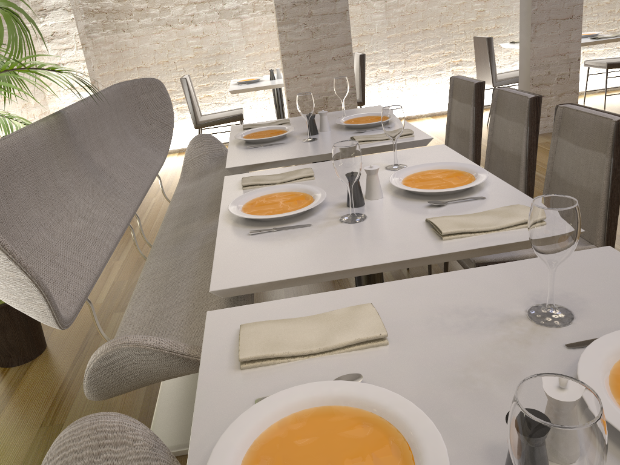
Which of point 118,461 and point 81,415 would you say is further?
point 81,415

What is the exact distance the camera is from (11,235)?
158 centimetres

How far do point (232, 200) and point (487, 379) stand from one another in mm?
1220

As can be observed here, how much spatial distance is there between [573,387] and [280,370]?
544mm

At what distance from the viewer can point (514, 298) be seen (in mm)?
1083

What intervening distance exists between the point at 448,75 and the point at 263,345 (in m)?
5.96

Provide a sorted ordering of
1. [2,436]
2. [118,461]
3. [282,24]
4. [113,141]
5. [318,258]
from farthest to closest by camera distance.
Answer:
[282,24] > [113,141] > [2,436] > [318,258] > [118,461]

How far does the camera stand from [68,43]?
443 cm

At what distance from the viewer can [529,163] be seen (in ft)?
7.69

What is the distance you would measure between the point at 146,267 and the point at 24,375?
30.4 inches

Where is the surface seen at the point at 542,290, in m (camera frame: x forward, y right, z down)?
(1.10, 0.47, 0.16)

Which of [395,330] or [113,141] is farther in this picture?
[113,141]

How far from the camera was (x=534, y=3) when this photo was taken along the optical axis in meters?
4.75

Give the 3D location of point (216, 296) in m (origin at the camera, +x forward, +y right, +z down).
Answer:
(1.78, -0.31, 0.29)

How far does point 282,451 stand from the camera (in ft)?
2.45

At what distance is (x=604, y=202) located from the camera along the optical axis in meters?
1.83

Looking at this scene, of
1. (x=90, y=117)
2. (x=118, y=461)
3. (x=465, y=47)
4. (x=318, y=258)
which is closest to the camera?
(x=118, y=461)

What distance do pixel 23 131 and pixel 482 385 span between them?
1.65 m

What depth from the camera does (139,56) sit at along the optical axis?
19.4 ft

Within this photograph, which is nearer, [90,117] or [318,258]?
[318,258]

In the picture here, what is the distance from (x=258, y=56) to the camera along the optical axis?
606 centimetres

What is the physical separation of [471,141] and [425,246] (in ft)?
5.62

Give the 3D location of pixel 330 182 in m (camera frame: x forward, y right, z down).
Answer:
(1.96, 0.07, -0.10)
